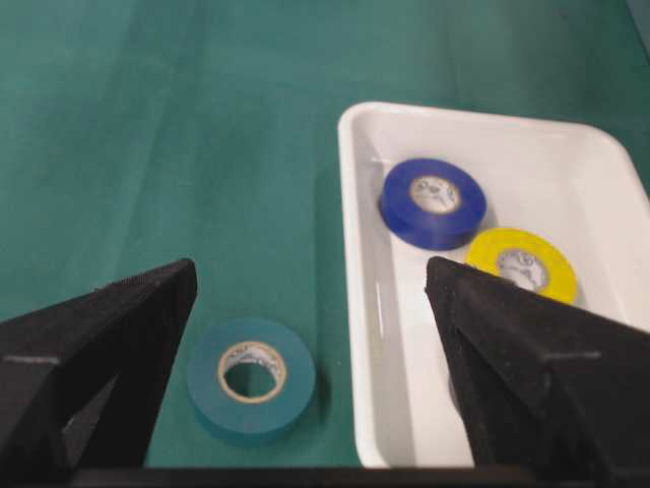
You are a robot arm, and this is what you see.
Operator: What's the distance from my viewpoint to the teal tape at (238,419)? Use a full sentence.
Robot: In camera coordinates, the teal tape at (238,419) has a depth of 34.3 cm.
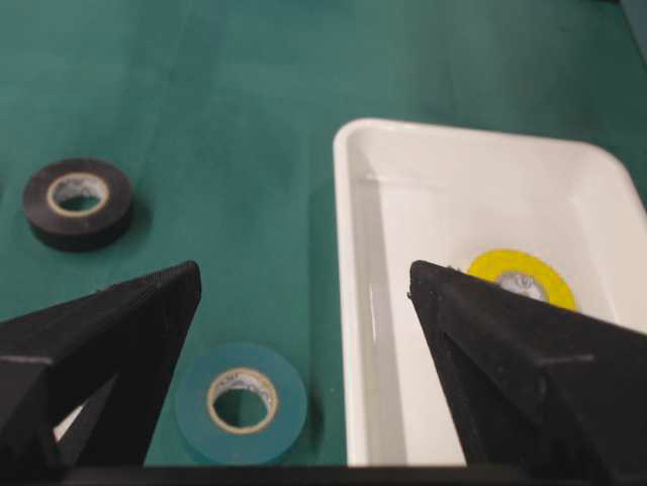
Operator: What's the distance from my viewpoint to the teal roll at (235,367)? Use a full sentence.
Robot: In camera coordinates, the teal roll at (235,367) has a depth of 35.9 cm.
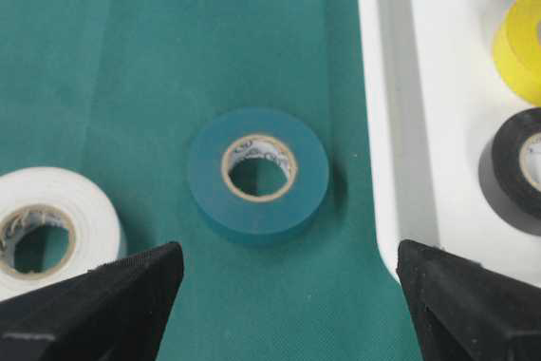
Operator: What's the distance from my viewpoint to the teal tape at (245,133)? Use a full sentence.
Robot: In camera coordinates, the teal tape at (245,133) has a depth of 31.2 cm.
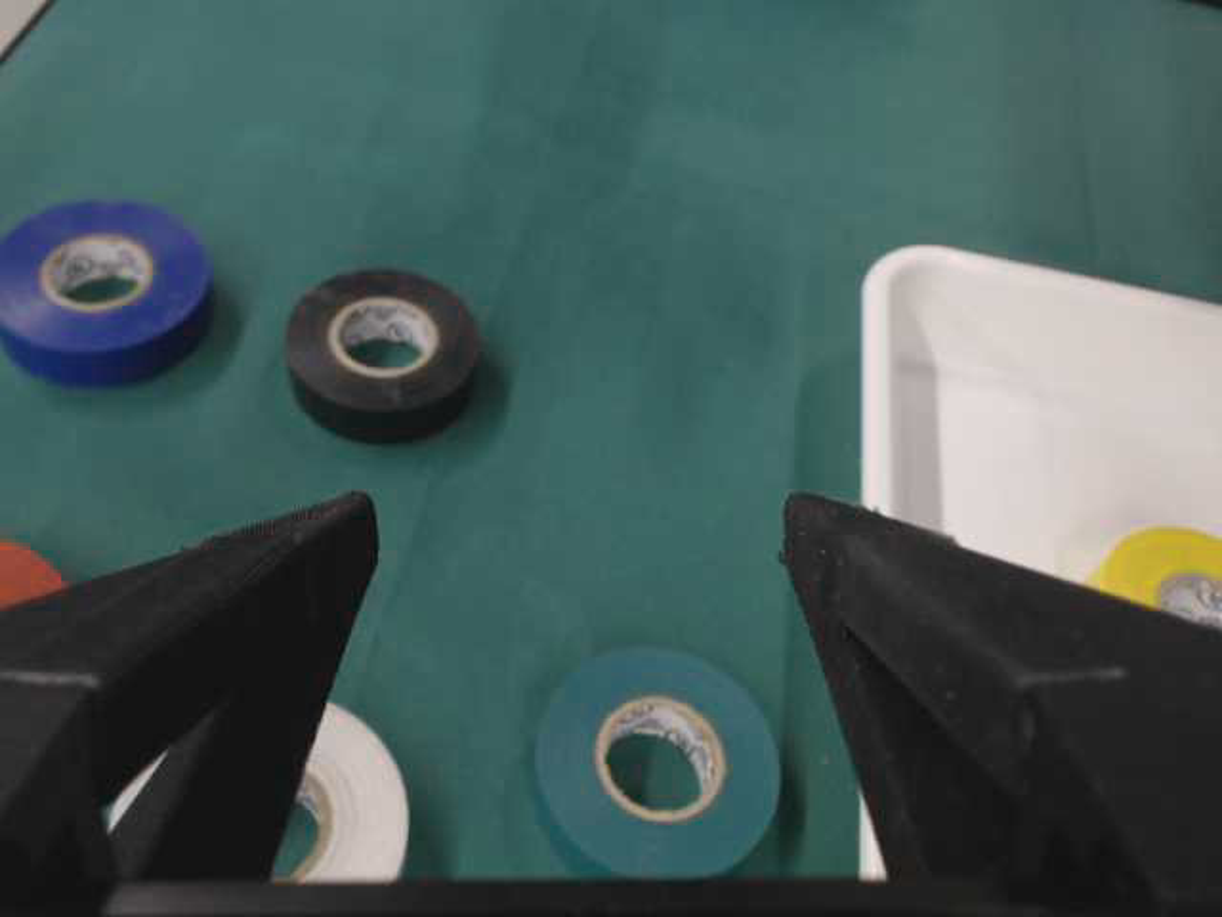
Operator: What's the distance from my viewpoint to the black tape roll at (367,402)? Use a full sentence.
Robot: In camera coordinates, the black tape roll at (367,402) has a depth of 40.1 cm.
